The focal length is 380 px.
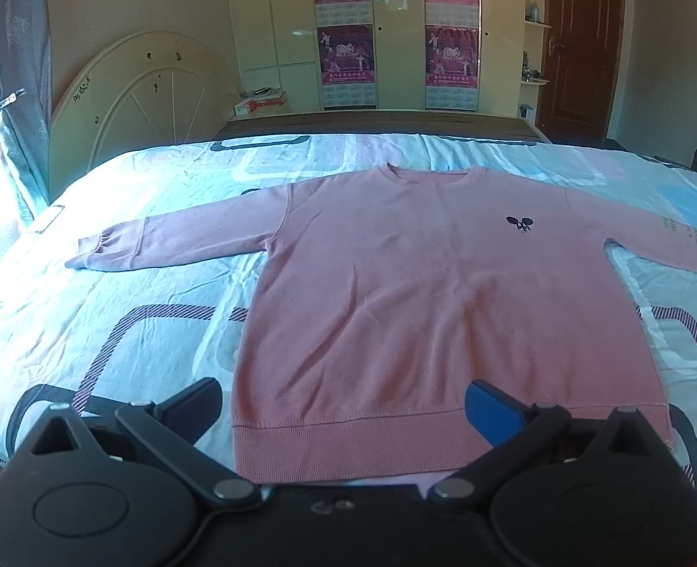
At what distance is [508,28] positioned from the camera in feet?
6.741

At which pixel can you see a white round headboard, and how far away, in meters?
[138, 87], 1.246 meters

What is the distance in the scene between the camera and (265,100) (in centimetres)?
237.4

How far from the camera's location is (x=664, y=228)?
1.683ft

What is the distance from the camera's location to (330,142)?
0.821 m

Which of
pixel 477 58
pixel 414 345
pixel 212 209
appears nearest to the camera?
pixel 414 345

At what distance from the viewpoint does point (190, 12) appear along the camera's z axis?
1595 mm

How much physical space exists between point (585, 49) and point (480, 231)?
3348 millimetres

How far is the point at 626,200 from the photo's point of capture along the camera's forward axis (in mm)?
588

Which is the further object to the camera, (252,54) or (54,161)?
(252,54)

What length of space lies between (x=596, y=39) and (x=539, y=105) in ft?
3.066

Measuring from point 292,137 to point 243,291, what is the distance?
0.539m

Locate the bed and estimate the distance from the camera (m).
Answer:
(103, 314), 0.444 m

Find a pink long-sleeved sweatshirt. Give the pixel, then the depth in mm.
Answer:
(419, 294), 436 mm

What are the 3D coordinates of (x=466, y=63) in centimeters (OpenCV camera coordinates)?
(85.5, -159.5, 227.9)

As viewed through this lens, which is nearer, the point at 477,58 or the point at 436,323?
the point at 436,323

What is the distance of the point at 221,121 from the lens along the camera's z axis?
211.8 cm

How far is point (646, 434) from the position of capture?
6.9cm

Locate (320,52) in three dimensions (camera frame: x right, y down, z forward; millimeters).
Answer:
(-196, -1652, 2310)

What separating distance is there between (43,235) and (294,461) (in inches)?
28.76
